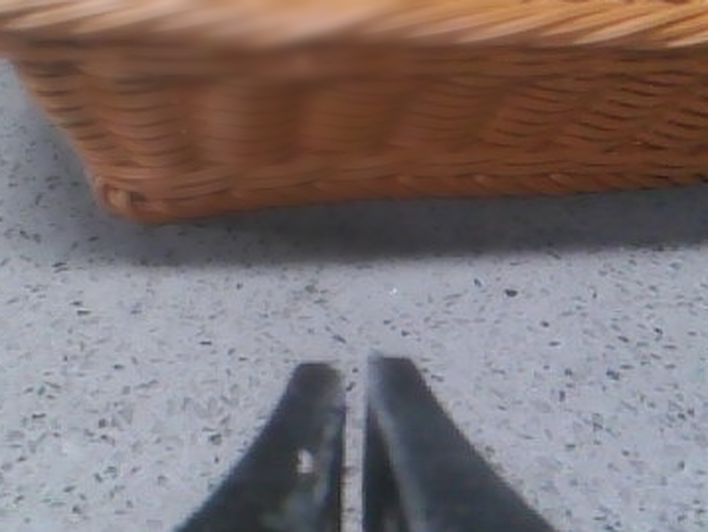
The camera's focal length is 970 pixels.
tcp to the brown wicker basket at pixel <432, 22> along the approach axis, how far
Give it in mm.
82
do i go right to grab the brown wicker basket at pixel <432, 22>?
yes
